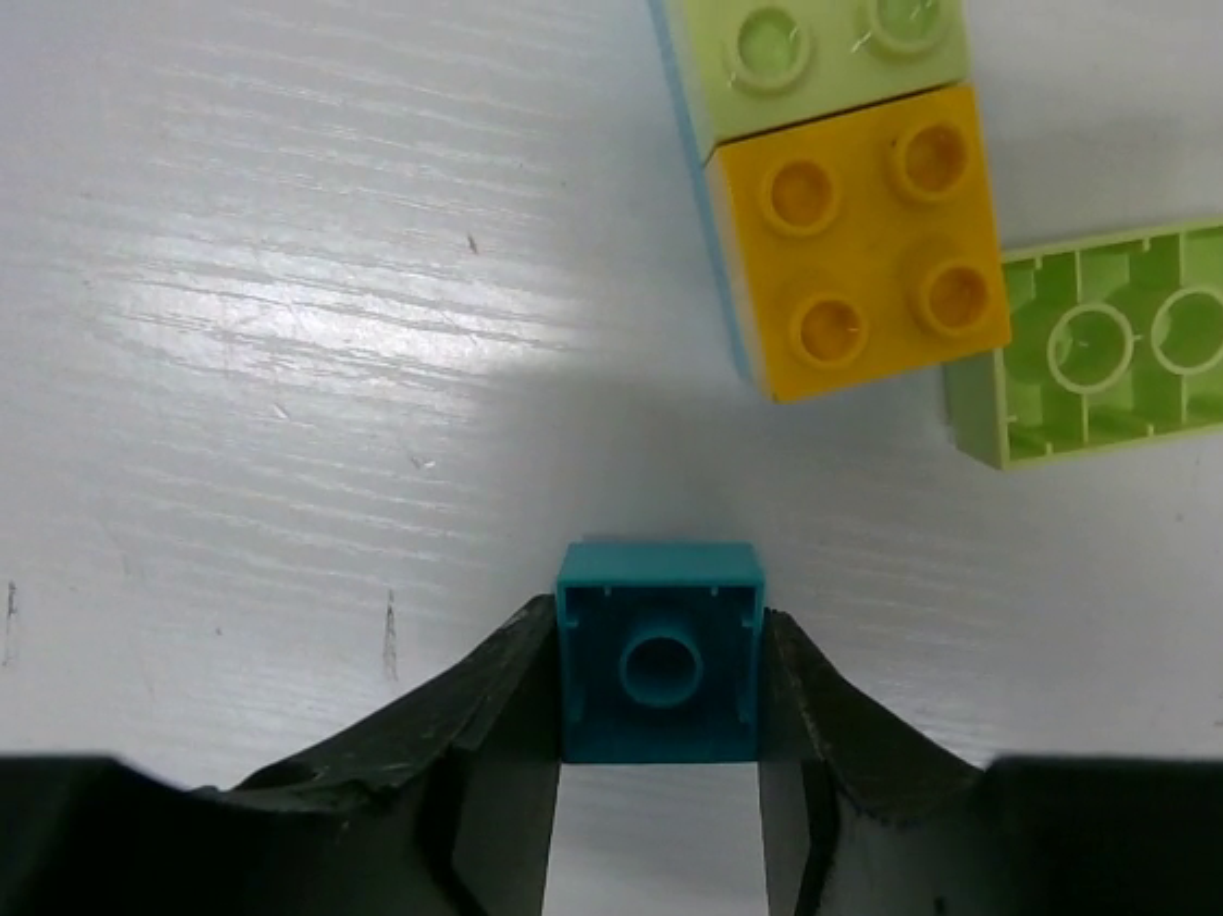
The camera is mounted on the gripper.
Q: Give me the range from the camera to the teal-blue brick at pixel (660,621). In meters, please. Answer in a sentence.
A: Looking through the camera, the teal-blue brick at pixel (660,621) is about 0.134 m away.
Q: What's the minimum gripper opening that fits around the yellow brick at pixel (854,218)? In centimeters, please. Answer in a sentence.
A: In reality, the yellow brick at pixel (854,218) is 3.3 cm wide.
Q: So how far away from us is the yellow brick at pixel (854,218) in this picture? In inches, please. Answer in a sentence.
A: Seen from the camera, the yellow brick at pixel (854,218) lies at a depth of 4.1 in.
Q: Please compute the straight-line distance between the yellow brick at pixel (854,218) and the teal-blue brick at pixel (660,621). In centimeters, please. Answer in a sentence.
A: Taking depth into account, the yellow brick at pixel (854,218) and the teal-blue brick at pixel (660,621) are 6.5 cm apart.
